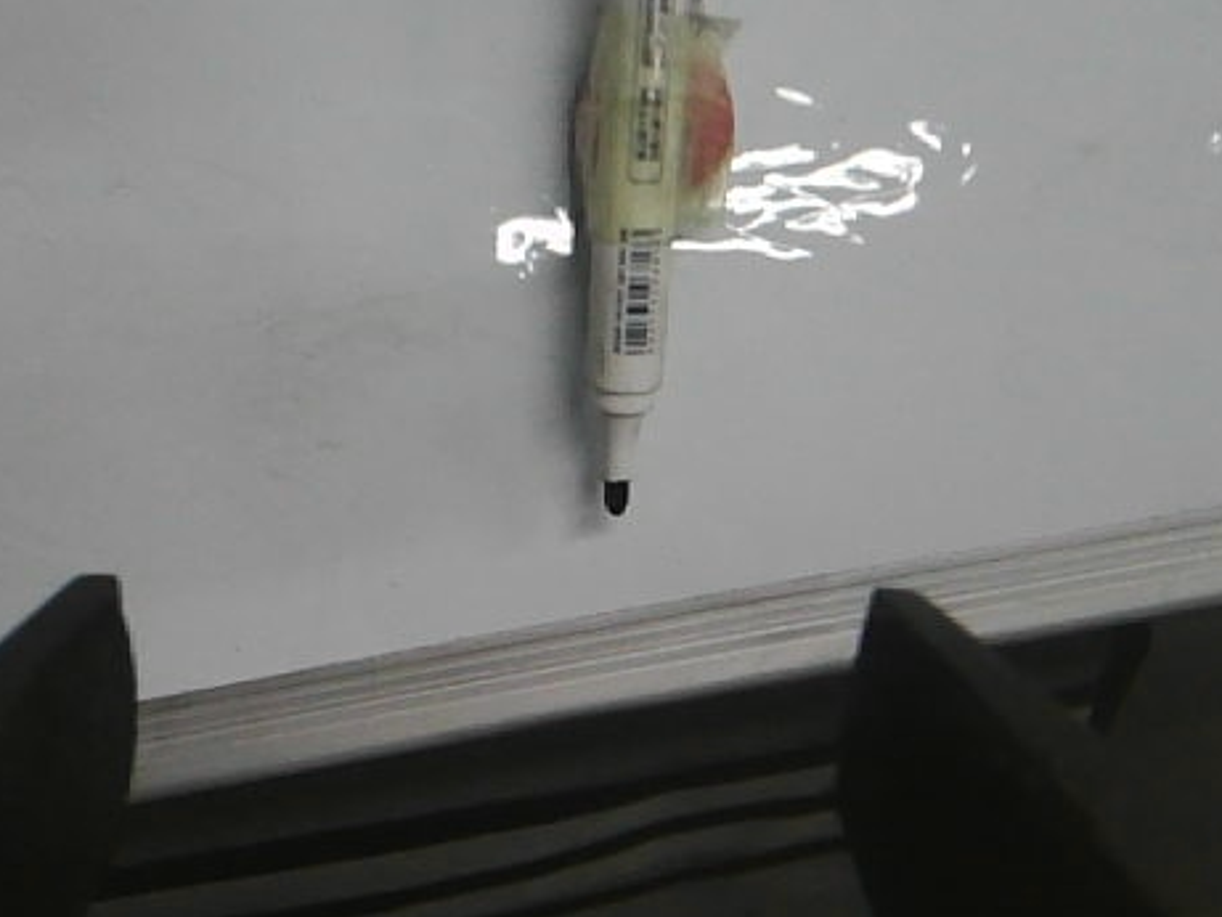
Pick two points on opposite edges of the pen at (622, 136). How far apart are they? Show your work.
Actual size ≈ 1.9 cm
Edge pixels: (581, 133), (682, 142)
Apparent size = √((682 − 581)² + (142 − 133)²) = 101 px
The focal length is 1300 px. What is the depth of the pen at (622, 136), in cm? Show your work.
Distance = focal length × actual size ÷ apparent size = 1300 × 1.9 ÷ 101 = 24.5 cm
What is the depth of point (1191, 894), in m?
0.071
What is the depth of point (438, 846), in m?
0.376
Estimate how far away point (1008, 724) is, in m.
0.090
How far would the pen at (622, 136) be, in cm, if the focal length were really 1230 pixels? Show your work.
Distance = focal length × actual size ÷ apparent size = 1230 × 1.9 ÷ 101 = 23.1 cm
